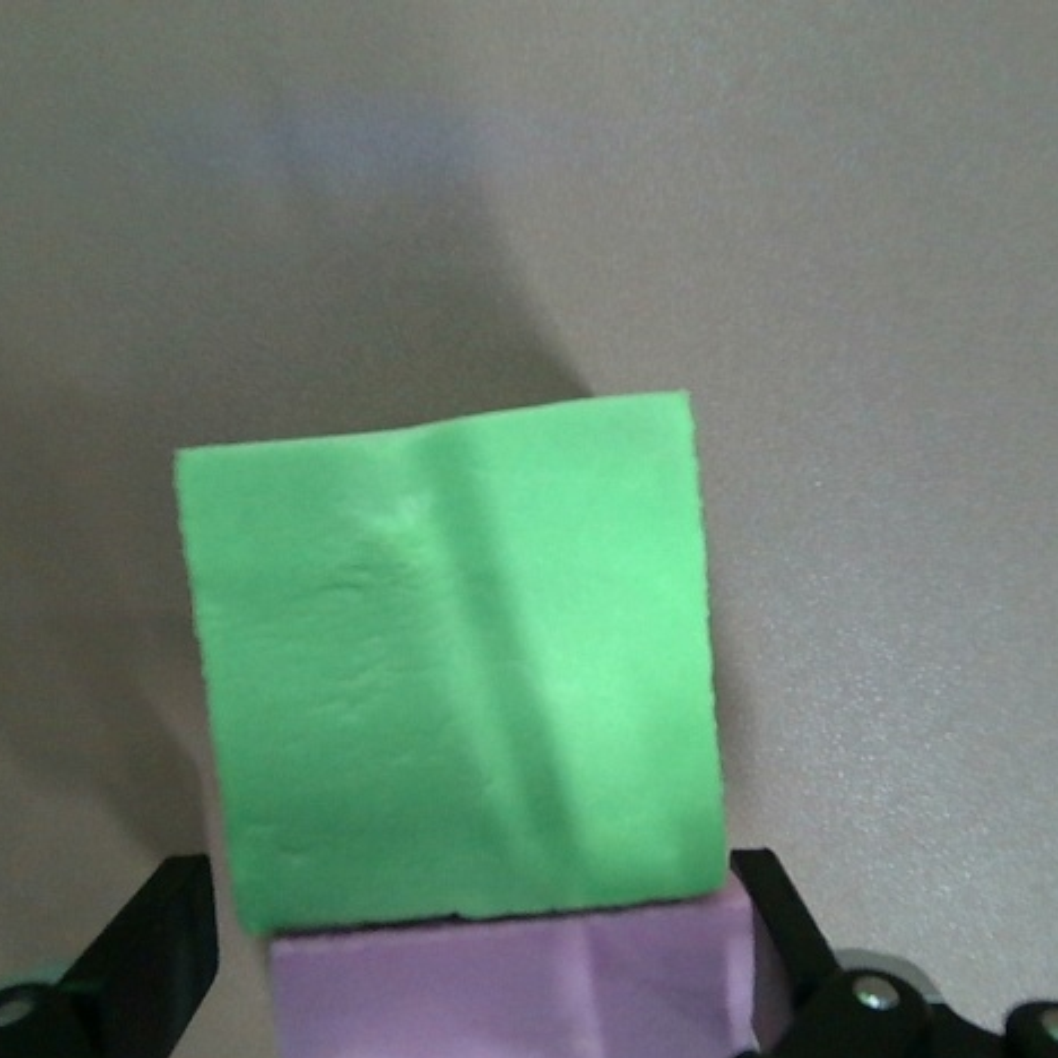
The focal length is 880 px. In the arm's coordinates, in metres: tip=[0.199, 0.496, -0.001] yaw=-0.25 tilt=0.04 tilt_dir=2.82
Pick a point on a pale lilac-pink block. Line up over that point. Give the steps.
Pale lilac-pink block: pixel (634, 995)
Going straight down, the gripper lands at: (474, 864)
Offset right in the picture ≈ 0.025 m
Offset up in the picture ≈ 0.006 m (measured parallel to the ground, though from here the point appears below the landing spot)
Picture right, in the arm's axes = (cos(yaw), sin(yaw)) = (cos(-0.25), sin(-0.25)) = (0.969, -0.247)
Picture up, in the arm's axes = (-sin(yaw), cos(yaw)) = (0.247, 0.969)
Move = offset right × picture right + offset up × picture up = 0.025 × (0.969, -0.247) + 0.006 × (0.247, 0.969) = (0.026, 0.000) m
Target = tip + move = (0.199, 0.496) + (0.026, 0.000) = (0.225, 0.496) m
Distance to move = √(0.026² + 0.000²) = 0.026 m
Lined up already (within 0.02 m)? 0.026 ≥ 0.02, so no
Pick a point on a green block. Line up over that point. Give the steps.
Green block: pixel (453, 611)
Going straight down, the gripper lands at: (474, 864)
Offset right in the picture ≈ 0.004 m
Offset up in the picture ≈ 0.058 m
Picture right, in the arm's axes = (cos(yaw), sin(yaw)) = (cos(-0.25), sin(-0.25)) = (0.969, -0.247)
Picture up, in the arm's axes = (-sin(yaw), cos(yaw)) = (0.247, 0.969)
Move = offset right × picture right + offset up × picture up = 0.004 × (0.969, -0.247) + 0.058 × (0.247, 0.969) = (0.018, 0.055) m
Target = tip + move = (0.199, 0.496) + (0.018, 0.055) = (0.217, 0.551) m
Distance to move = √(0.018² + 0.055²) = 0.058 m
Lined up already (within 0.02 m)? 0.058 ≥ 0.02, so no
